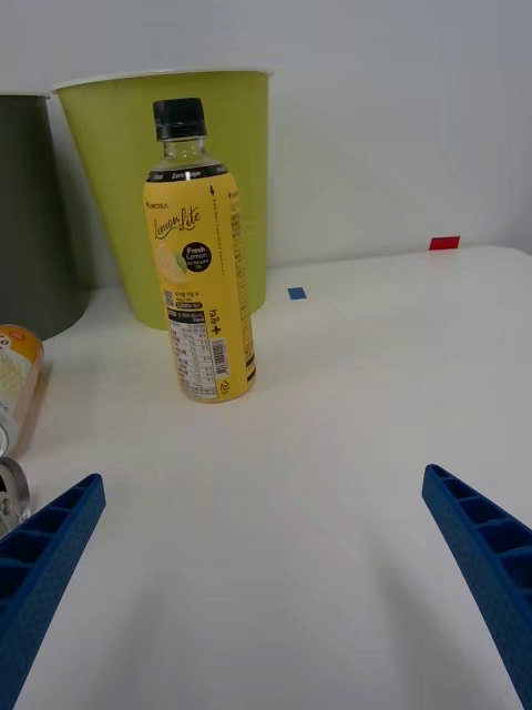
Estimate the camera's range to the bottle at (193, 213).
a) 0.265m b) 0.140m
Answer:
a
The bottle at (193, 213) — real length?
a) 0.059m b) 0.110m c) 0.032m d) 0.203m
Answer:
d
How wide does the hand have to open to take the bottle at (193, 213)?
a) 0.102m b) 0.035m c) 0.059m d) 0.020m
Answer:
c
